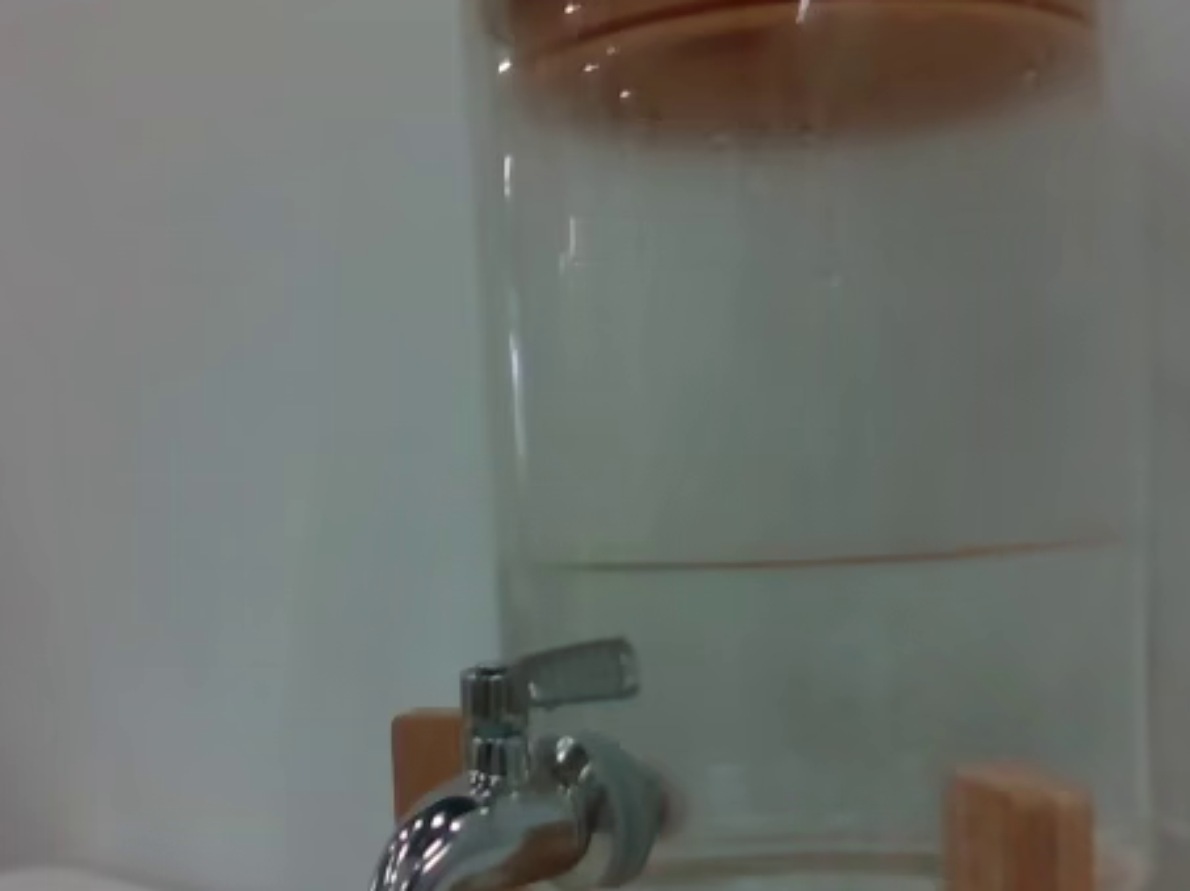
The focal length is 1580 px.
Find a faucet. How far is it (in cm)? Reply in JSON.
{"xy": [495, 837], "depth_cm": 31.5}
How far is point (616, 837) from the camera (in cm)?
32.2
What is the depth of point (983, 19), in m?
0.315
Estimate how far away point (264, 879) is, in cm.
76.3
